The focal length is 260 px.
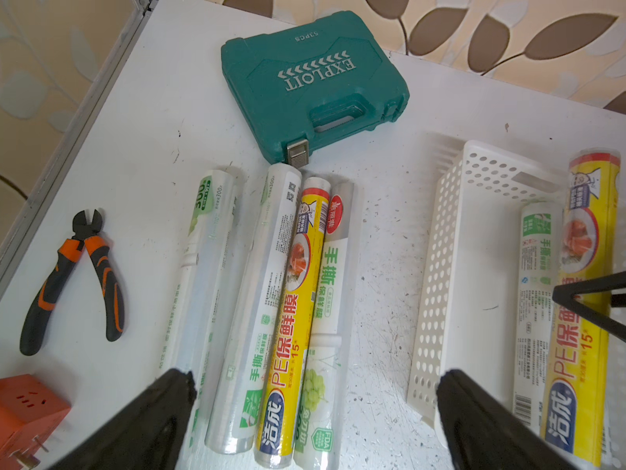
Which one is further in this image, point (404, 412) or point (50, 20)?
point (50, 20)

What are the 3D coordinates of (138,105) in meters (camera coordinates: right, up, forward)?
(-0.266, 0.185, 0.402)

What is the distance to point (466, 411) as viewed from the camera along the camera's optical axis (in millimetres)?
79

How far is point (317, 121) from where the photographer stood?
1.305ft

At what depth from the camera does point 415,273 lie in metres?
0.373

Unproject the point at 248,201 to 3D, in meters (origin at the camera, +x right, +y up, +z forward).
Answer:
(-0.092, 0.045, 0.376)

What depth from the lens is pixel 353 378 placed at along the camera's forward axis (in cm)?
32.5

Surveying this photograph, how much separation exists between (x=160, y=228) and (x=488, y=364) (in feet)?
1.529

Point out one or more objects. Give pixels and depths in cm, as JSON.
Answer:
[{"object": "white basket", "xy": [435, 264], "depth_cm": 34.4}, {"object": "yellow roll", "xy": [595, 235], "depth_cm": 24.8}, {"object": "green tool case", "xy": [315, 81], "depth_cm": 38.3}]

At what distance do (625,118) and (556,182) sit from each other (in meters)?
0.383

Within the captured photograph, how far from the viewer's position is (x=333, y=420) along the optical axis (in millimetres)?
270

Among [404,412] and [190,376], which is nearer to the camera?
[190,376]

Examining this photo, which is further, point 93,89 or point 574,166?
point 93,89

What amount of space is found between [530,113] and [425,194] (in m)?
0.301

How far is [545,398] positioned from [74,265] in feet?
1.706

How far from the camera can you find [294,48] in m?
0.398

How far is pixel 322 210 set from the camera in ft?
1.134

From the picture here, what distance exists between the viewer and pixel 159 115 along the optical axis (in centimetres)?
40.1
